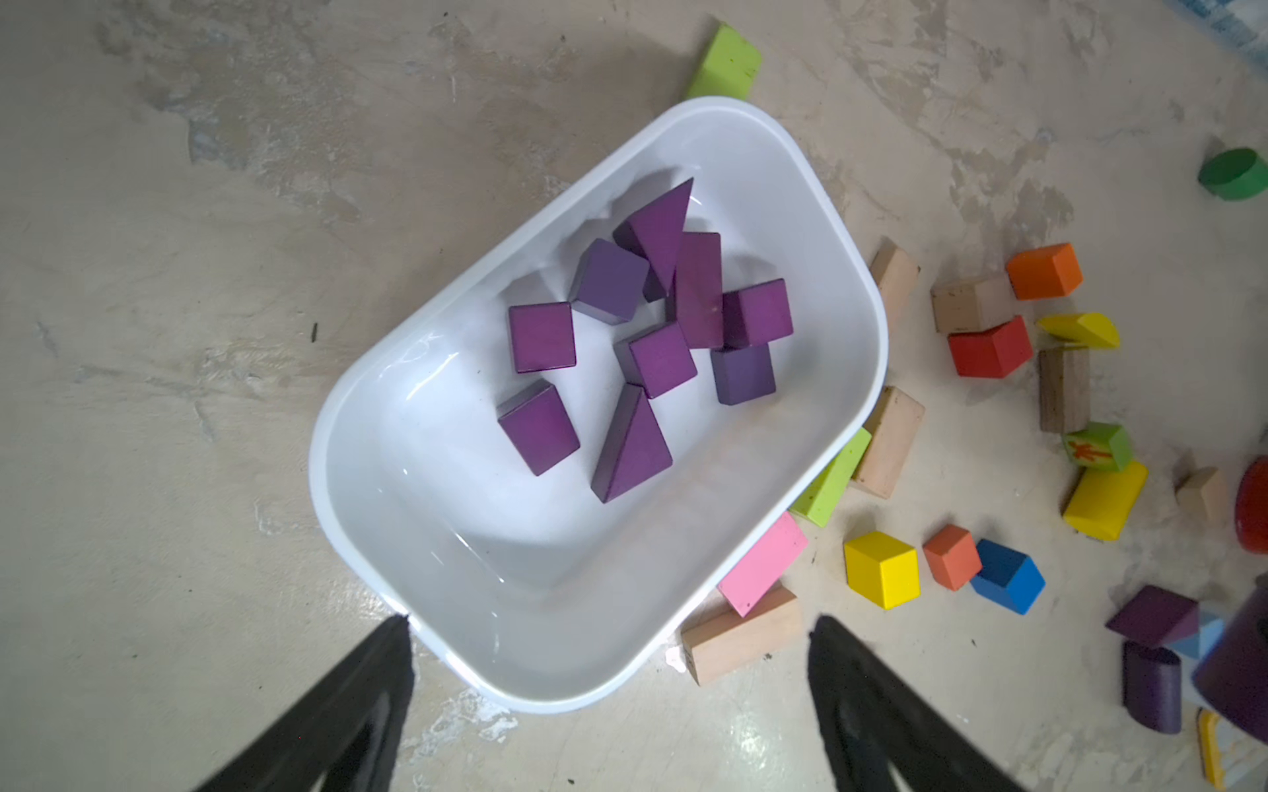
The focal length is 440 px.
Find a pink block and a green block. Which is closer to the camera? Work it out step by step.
Pink block: at (781, 542), depth ≈ 26.5 cm
Green block: at (733, 59), depth ≈ 23.6 cm
Depths: 23.6 < 26.5
Closer: green block
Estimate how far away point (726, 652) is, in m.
0.260
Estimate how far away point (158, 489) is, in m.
0.195
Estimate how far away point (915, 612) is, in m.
0.316
